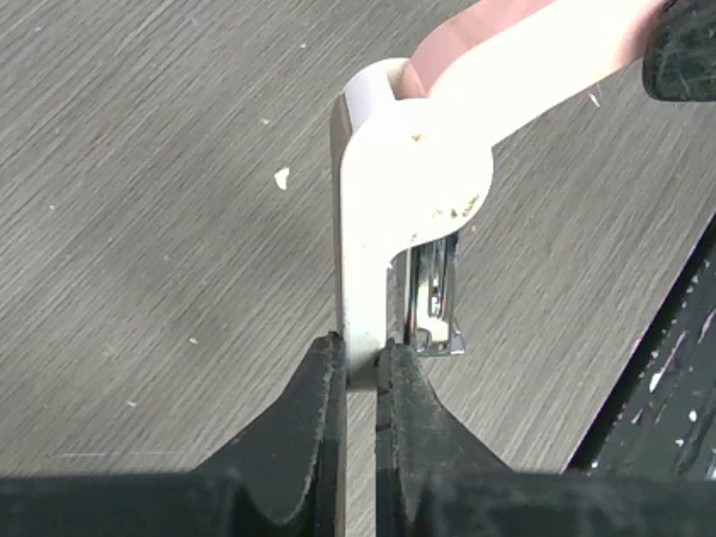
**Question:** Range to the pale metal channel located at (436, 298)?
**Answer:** 144mm.

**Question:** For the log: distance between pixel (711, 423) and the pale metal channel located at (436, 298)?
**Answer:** 301mm.

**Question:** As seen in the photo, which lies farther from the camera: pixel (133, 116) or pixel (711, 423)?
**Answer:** Pixel (711, 423).

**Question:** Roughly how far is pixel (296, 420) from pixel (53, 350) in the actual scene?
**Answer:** 219mm.

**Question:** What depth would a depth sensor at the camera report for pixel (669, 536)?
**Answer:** 32mm.

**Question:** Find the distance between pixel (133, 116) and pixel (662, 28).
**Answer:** 250mm.

